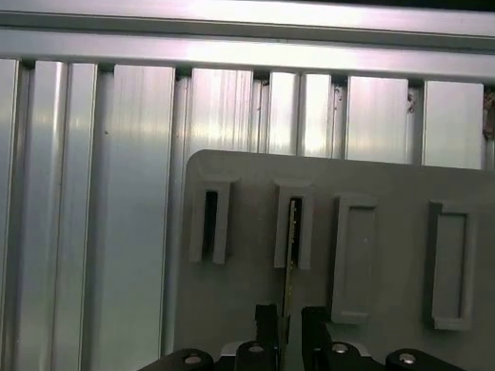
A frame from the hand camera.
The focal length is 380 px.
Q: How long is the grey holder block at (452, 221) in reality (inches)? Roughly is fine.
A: 2
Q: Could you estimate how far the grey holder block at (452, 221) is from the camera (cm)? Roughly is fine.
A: 18
